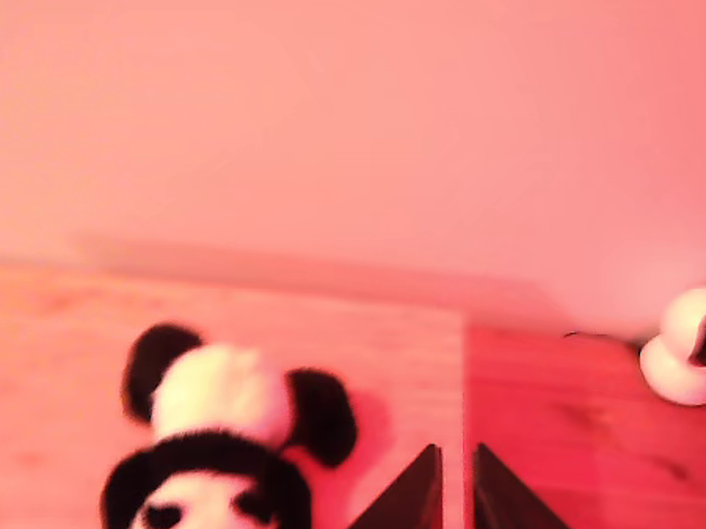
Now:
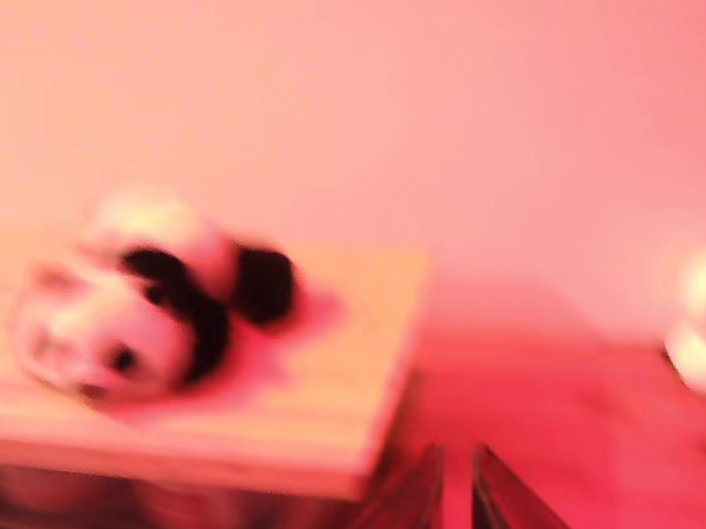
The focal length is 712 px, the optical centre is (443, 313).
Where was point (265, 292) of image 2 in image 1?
[326, 434]
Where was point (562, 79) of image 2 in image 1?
[586, 120]
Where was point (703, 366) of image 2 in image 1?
[673, 380]
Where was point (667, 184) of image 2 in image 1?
[668, 216]
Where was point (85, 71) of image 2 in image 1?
[26, 61]
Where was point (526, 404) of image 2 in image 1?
[519, 419]
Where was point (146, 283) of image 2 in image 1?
[235, 490]
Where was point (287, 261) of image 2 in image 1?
[341, 393]
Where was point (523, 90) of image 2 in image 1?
[544, 126]
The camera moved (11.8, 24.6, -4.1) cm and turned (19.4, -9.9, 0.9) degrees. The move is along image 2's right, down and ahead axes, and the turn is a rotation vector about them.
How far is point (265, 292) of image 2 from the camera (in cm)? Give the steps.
Same point in image 1: (326, 434)
Lens distortion: small
With the camera's turn undone = (326, 434) rotated by (-19.4, 9.9, -0.9) degrees = (449, 706)
Disparity in y = 706 - 292 = 414 px
Pixels from centre = 706 - 313 = 393 px
Depth = (focal length · move down - pixels from centre · move ahead) / disparity = (712 · 24.6 - 393 · (-4.1)) / 414 = (17515.2 - (-1611.3)) / 414 = 19126.5 / 414 = 46.2 cm
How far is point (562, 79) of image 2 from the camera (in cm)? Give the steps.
Same point in image 1: (586, 120)
Lens distortion: small
With the camera's turn undone = (586, 120) rotated by (-19.4, 9.9, -0.9) degrees = (712, 360)
Disparity in y = 360 - 79 = 281 px
Pixels from centre = 360 - 313 = 47 px
Depth = (focal length · move down - pixels from centre · move ahead) / disparity = (712 · 24.6 - 47 · (-4.1)) / 281 = (17515.2 - (-192.7)) / 281 = 17707.9 / 281 = 63.0 cm
